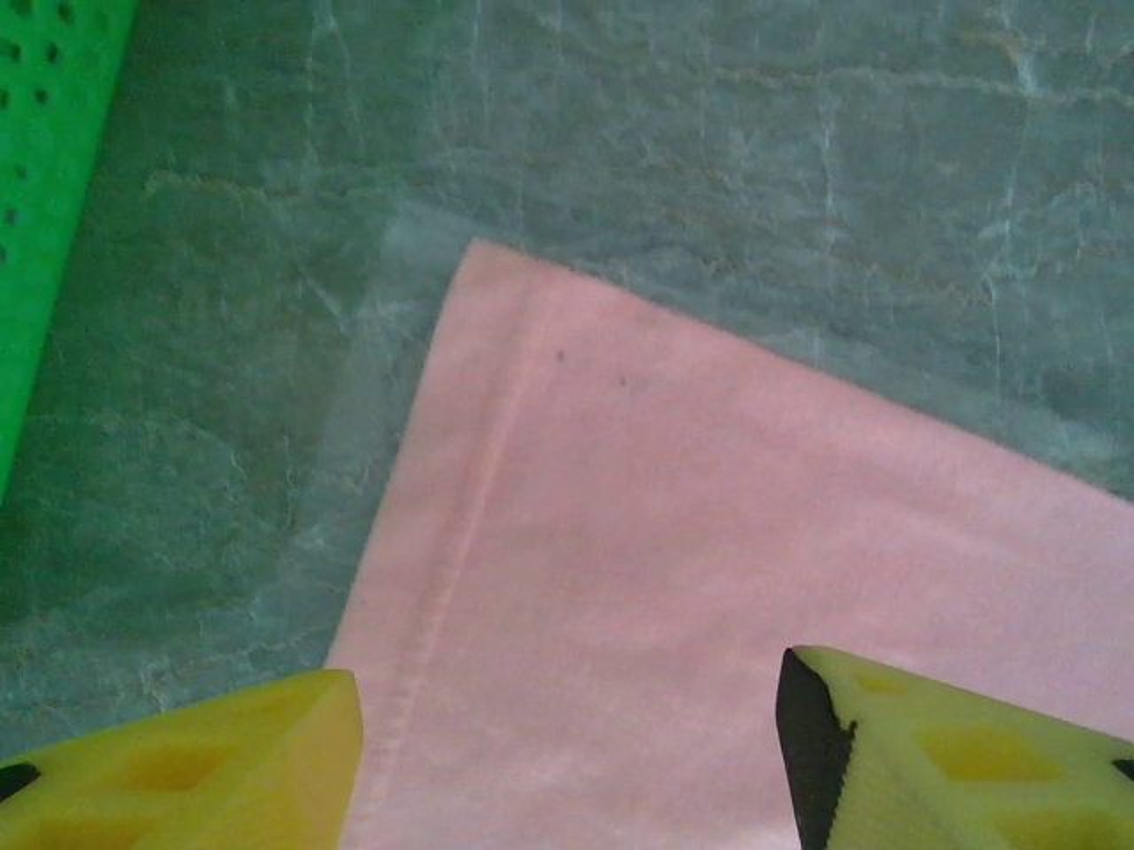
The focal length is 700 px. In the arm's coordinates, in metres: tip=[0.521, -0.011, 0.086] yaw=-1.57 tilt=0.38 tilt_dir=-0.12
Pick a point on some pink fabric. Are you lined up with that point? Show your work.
Pink fabric: pixel (635, 503)
Spot straight below the gripper: (556, 554)
Gap right in the picture ≈ 0.019 m
Gap up in the picture ≈ 0.011 m
Picture right, in the arm's axes = (cos(yaw), sin(yaw)) = (cos(-1.57), sin(-1.57)) = (0.001, -1.000)
Picture up, in the arm's axes = (-sin(yaw), cos(yaw)) = (1.000, 0.001)
Move = gap right × picture right + gap up × picture up = 0.019 × (0.001, -1.000) + 0.011 × (1.000, 0.001) = (0.011, -0.019) m
Target = tip + move = (0.521, -0.011) + (0.011, -0.019) = (0.532, -0.030) m
Distance to move = √(0.011² + (-0.019)²) = 0.022 m
Lined up (within 0.02 m)? 0.022 ≥ 0.02, so no
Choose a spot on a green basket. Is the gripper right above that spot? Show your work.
Green basket: pixel (61, 45)
Spot straight below the gripper: (556, 554)
Gap right in the picture ≈ -0.089 m
Gap up in the picture ≈ 0.104 m
Picture right, in the arm's axes = (cos(yaw), sin(yaw)) = (cos(-1.57), sin(-1.57)) = (0.001, -1.000)
Picture up, in the arm's axes = (-sin(yaw), cos(yaw)) = (1.000, 0.001)
Move = gap right × picture right + gap up × picture up = -0.089 × (0.001, -1.000) + 0.104 × (1.000, 0.001) = (0.104, 0.089) m
Target = tip + move = (0.521, -0.011) + (0.104, 0.089) = (0.625, 0.078) m
Distance to move = √(0.104² + 0.089²) = 0.137 m
Lined up (within 0.02 m)? 0.137 ≥ 0.02, so no
